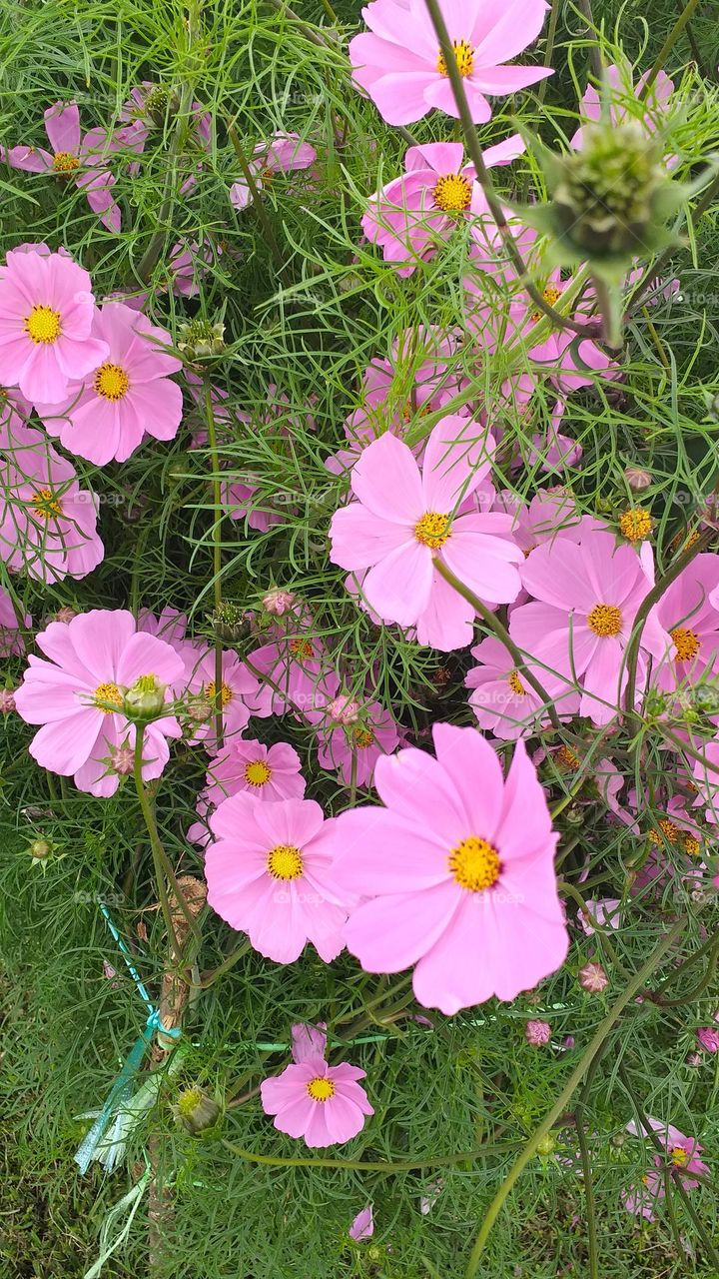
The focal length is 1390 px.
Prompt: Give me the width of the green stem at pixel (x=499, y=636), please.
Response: 0.3 cm.

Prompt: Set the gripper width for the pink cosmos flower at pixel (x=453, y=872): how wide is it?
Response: 7.6 cm.

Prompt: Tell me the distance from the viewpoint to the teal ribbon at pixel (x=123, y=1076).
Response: 59.8 cm.

